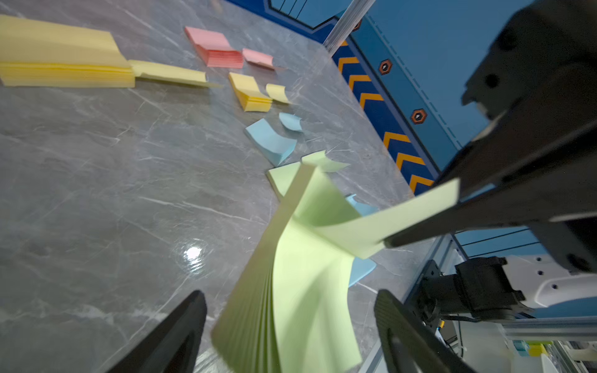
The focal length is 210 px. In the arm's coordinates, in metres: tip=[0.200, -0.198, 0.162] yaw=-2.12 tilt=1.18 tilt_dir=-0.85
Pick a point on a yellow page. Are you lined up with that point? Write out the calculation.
Yellow page: at (44, 40)
Where the gripper would land if lowered straight down: (292, 301)
Gap right in the picture: about -0.216 m
Gap up in the picture: about 0.227 m
Picture right, in the arm's axes = (cos(yaw), sin(yaw)) = (cos(-2.12), sin(-2.12)) = (-0.522, -0.853)
Picture up, in the arm's axes = (-sin(yaw), cos(yaw)) = (0.853, -0.522)
Move = gap right * picture right + gap up * picture up = -0.216 * (-0.522, -0.853) + 0.227 * (0.853, -0.522) = (0.306, 0.066) m
Target = tip + move = (0.200, -0.198) + (0.306, 0.066) = (0.506, -0.132) m
Distance to move = sqrt(0.306^2 + 0.066^2) = 0.313 m
Lined up (within 0.02 m)? 0.313 >= 0.02, so no
